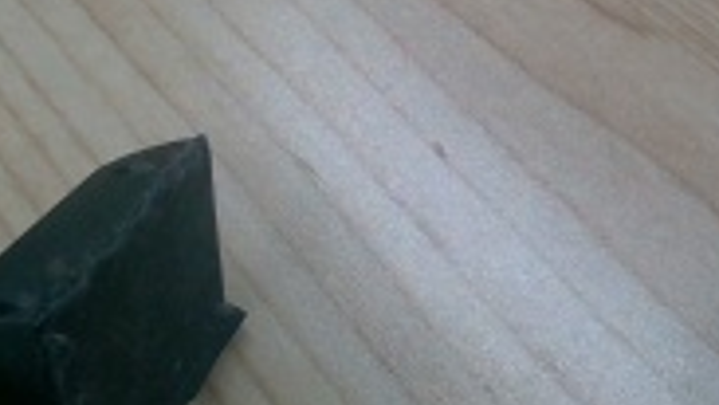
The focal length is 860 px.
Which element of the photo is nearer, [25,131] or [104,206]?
[104,206]

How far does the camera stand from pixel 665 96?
11.1 cm

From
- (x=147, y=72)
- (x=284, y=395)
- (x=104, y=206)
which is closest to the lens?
(x=104, y=206)

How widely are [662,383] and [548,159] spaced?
0.031 m

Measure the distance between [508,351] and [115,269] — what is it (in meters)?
0.047

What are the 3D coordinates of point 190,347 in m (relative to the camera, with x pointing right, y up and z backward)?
(-0.016, -0.014, -0.088)

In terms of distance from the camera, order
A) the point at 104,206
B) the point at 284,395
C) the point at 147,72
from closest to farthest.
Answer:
the point at 104,206
the point at 284,395
the point at 147,72

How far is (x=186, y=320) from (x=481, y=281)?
0.036 meters

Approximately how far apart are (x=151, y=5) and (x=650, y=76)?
72mm

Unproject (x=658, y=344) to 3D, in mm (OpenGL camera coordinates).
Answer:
(35, -17, -98)

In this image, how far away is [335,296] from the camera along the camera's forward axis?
106 mm

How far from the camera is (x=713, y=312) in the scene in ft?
0.323

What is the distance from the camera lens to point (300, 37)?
0.122m

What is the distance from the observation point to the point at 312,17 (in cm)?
12.3

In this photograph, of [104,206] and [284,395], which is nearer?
[104,206]

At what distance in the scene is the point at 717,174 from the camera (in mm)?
106

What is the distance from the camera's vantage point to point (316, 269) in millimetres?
107

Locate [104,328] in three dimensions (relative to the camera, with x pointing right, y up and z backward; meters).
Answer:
(-0.020, -0.010, -0.072)

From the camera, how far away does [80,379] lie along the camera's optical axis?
69 mm

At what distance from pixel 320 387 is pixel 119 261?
0.116ft

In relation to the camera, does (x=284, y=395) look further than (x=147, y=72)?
No

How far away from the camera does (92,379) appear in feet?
0.231

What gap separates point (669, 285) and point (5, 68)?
3.73 inches
